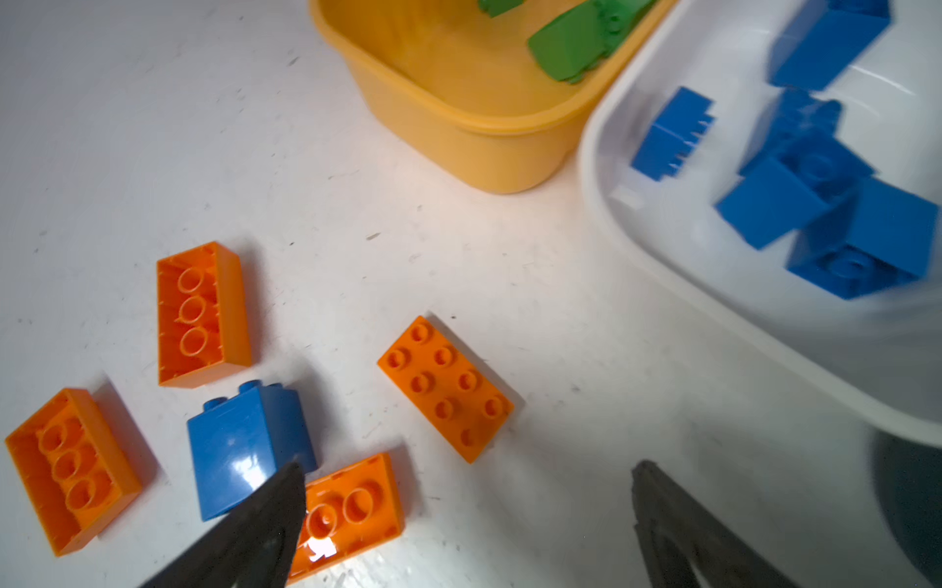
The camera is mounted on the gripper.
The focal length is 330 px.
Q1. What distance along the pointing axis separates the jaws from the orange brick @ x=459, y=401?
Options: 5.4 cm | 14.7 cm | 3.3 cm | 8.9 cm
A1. 5.4 cm

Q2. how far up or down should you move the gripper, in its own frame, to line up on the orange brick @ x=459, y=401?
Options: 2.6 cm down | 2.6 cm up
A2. 2.6 cm down

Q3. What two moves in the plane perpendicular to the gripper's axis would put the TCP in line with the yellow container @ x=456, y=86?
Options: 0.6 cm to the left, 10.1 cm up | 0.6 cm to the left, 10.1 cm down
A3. 0.6 cm to the left, 10.1 cm up

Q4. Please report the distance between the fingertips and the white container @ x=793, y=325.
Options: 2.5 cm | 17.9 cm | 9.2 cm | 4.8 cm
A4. 17.9 cm

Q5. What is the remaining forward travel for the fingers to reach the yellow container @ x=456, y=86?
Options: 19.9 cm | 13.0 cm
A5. 19.9 cm

